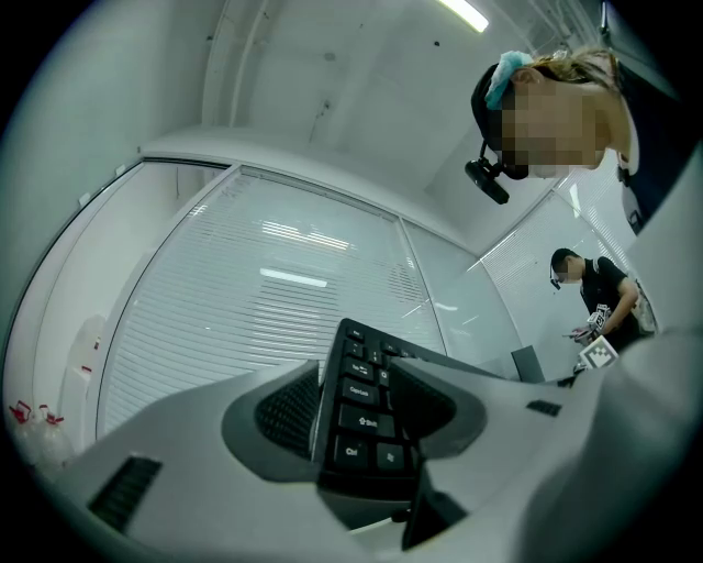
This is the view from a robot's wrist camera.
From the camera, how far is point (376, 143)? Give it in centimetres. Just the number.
169.9

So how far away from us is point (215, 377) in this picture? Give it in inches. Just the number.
12.3

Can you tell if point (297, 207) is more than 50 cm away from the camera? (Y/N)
Y.

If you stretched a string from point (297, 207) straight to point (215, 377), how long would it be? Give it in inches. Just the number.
33.2

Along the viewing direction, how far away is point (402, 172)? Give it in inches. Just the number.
79.7

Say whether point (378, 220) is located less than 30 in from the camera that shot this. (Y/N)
N.

